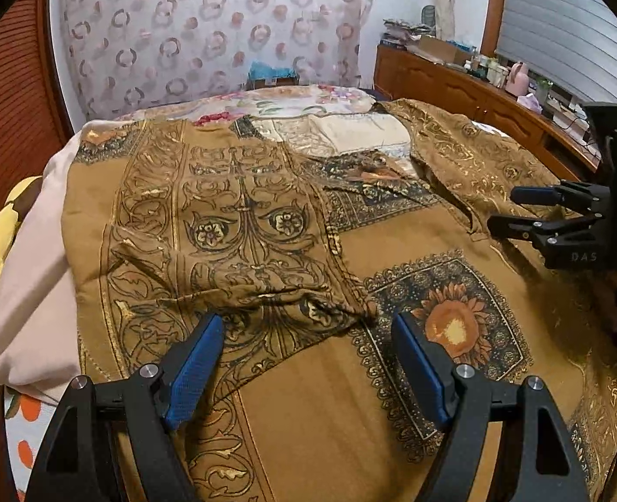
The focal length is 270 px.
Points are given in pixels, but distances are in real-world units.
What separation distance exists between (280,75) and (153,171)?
1781 mm

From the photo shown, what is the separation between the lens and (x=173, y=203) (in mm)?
141

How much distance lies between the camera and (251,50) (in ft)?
4.737

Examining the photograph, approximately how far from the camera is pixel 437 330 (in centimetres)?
12.6

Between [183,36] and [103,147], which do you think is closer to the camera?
[103,147]

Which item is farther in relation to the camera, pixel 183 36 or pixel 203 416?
pixel 183 36

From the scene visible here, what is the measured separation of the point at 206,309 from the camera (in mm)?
115

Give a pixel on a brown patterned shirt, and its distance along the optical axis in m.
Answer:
[295,392], 0.104 m

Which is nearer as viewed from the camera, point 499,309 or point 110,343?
point 110,343

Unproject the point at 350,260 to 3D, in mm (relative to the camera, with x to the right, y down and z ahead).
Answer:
(24, 5, 152)

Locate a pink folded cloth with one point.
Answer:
(31,287)

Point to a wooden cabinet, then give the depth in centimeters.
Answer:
[465,87], 112.9 centimeters

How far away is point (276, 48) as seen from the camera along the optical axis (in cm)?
148.1

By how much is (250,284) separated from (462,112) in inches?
64.95

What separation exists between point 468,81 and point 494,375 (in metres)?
1.636

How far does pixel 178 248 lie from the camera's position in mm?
130

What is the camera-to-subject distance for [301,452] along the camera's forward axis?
0.283 ft

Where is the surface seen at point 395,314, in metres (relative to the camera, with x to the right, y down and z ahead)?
(0.045, 0.033, 0.132)

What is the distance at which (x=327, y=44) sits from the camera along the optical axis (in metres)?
1.532

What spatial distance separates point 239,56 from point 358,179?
6.113ft
